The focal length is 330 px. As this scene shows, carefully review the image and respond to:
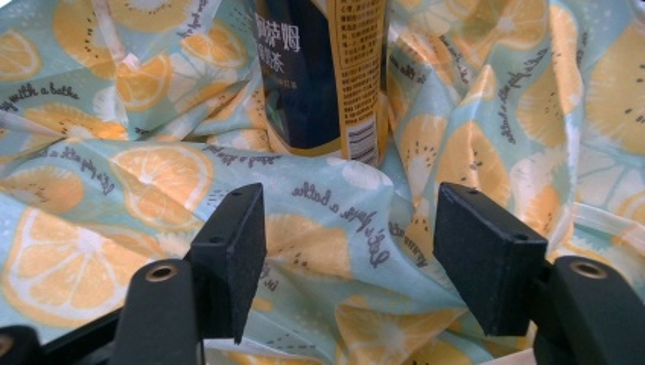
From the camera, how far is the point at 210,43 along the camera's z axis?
0.184m

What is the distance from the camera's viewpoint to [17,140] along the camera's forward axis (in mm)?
149

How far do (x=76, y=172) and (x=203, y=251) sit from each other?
11.9 cm

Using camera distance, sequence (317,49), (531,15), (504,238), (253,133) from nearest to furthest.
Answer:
(504,238)
(317,49)
(531,15)
(253,133)

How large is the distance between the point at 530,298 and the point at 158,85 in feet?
0.551

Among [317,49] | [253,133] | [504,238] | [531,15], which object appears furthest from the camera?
[253,133]

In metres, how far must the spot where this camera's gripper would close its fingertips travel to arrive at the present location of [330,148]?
0.030

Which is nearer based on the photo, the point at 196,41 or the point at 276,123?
the point at 276,123

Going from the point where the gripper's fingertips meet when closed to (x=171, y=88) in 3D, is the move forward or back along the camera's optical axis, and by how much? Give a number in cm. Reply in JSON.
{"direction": "forward", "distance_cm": 5.1}

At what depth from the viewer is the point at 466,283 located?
3.17 inches

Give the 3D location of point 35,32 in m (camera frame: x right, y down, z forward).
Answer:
(-0.143, -0.075, 0.164)

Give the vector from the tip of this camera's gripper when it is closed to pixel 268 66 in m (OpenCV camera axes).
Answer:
(-0.029, -0.050, 0.011)

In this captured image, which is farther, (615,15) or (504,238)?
(615,15)

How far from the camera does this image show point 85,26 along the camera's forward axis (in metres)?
0.179

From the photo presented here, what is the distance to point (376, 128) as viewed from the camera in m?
0.139

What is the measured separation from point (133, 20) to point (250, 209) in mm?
170

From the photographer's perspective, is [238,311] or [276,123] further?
[276,123]

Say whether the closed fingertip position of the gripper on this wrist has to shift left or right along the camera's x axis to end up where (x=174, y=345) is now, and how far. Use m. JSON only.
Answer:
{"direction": "left", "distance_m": 0.030}

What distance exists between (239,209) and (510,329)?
6.7 centimetres

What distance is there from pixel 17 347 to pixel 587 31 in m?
0.181

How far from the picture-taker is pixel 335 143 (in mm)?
133

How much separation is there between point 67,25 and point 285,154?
5.64 inches

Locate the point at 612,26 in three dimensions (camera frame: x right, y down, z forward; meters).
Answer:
(0.104, -0.056, 0.118)

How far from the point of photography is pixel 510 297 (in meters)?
0.069

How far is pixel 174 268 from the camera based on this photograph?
6.4 centimetres

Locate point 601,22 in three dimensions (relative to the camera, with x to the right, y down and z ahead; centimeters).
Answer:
(10.2, -5.8, 11.9)

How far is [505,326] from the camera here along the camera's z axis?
7.1cm
